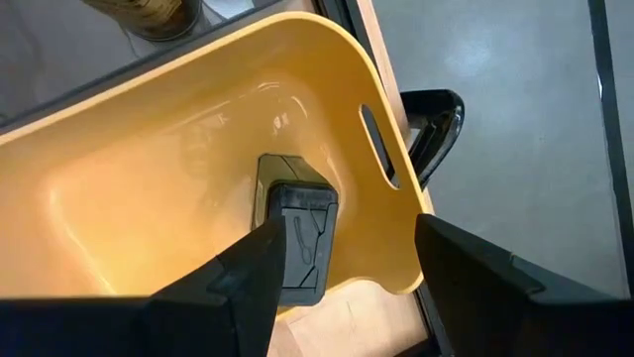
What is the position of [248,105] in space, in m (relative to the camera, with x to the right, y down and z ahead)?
(-0.042, -0.045, 0.201)

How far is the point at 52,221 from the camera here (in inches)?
7.52

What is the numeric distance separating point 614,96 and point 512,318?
1748 mm

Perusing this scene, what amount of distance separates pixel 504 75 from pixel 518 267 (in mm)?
1351

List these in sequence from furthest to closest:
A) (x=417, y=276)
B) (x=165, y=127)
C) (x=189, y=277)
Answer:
(x=165, y=127)
(x=417, y=276)
(x=189, y=277)

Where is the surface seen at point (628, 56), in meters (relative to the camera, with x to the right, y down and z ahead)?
(1.245, -0.481, 1.268)

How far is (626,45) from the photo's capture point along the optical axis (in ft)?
4.12

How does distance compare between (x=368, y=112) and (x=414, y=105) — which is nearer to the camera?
(x=368, y=112)

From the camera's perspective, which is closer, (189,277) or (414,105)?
(189,277)

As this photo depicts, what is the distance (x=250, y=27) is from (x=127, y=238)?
0.16 meters

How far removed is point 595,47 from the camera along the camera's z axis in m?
1.23

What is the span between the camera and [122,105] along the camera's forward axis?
14.2cm

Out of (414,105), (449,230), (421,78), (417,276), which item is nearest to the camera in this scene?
(449,230)

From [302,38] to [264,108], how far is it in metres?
0.07

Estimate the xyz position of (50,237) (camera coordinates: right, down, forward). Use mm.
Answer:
(-159, 36, 190)

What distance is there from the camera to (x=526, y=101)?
4.003ft

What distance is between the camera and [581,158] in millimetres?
1327

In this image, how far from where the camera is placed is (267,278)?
0.08m

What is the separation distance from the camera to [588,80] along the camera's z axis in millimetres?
1256

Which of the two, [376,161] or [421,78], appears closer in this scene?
[376,161]

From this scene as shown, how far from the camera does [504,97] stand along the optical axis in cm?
119.7

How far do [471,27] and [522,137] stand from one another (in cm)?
47.4

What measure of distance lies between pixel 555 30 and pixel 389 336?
141.3 centimetres
